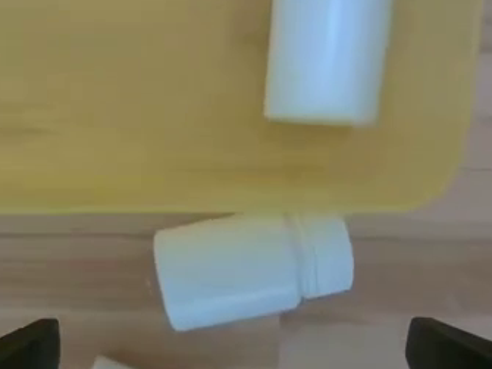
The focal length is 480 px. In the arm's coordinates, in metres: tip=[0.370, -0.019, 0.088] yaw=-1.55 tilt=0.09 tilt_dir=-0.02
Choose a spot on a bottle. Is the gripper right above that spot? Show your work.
Bottle: pixel (241, 263)
Going straight down, the gripper lands at: (220, 259)
Error right in the image ≈ 0.008 m
Error up in the image ≈ -0.002 m
Image right, in the arm's axes = (cos(yaw), sin(yaw)) = (cos(-1.55), sin(-1.55)) = (0.021, -1.000)
Image up, in the arm's axes = (-sin(yaw), cos(yaw)) = (1.000, 0.021)
Move = error right · image right + error up · image up = 0.008 · (0.021, -1.000) + (-0.002) · (1.000, 0.021) = (-0.002, -0.008) m
Target = tip + move = (0.370, -0.019) + (-0.002, -0.008) = (0.368, -0.027) m
Length of the move = √((-0.002)² + (-0.008)²) = 0.008 m
Lined up (within 0.02 m)? 0.008 < 0.02, so yes
